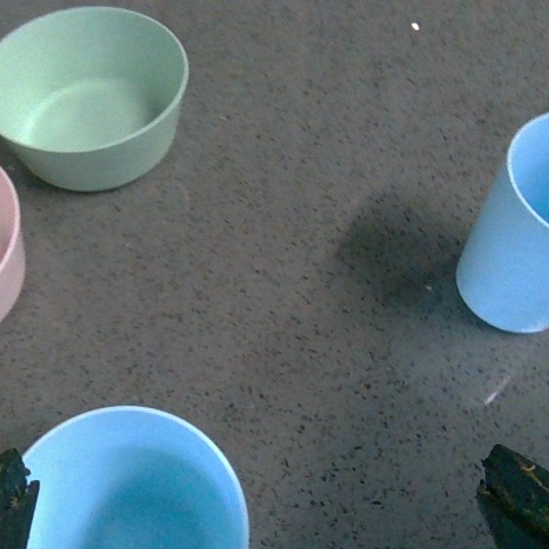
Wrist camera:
[request] Do the jaws appear to the right of the free cup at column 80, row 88? Return a boolean.
[reply] True
[request] Would the gripper fingertips overshoot the free cup given a forward move of 5 inches? Return a boolean.
[reply] False
